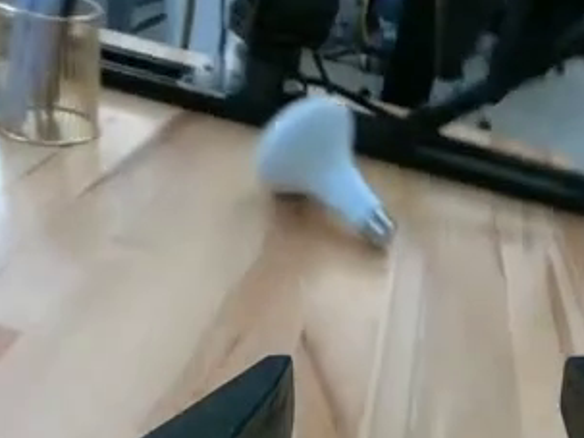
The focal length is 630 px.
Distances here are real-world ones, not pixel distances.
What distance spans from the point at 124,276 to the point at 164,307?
0.127ft

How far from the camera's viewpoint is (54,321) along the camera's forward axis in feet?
1.18

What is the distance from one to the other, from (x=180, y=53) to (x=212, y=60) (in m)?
0.06

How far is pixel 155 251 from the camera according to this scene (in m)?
0.43

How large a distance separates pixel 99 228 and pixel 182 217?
6.0 cm

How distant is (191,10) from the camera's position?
2.47 meters

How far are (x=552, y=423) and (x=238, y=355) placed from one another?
19.1 centimetres

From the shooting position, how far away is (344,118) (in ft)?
1.57

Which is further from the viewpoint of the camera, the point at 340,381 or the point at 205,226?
the point at 205,226

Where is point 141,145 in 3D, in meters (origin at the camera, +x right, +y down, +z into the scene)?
(-0.128, -0.062, 0.571)

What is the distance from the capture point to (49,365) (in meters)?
0.33

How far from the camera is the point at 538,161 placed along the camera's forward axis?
2.207ft

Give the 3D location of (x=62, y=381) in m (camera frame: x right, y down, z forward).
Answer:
(-0.114, 0.082, 0.324)

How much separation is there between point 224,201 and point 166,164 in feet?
0.23

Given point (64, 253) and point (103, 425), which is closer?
point (103, 425)

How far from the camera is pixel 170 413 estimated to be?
1.036 feet

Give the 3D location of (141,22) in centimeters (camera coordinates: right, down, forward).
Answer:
(-58.0, -76.9, 263.1)

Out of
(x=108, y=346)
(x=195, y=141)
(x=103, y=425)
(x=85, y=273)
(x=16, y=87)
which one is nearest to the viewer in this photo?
(x=103, y=425)

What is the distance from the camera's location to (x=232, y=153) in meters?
0.59

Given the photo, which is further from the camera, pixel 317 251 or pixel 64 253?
pixel 317 251

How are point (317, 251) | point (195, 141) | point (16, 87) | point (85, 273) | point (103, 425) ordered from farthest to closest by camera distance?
point (195, 141) → point (16, 87) → point (317, 251) → point (85, 273) → point (103, 425)

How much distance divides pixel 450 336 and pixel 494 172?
0.26 m

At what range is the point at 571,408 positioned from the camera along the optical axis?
95 mm
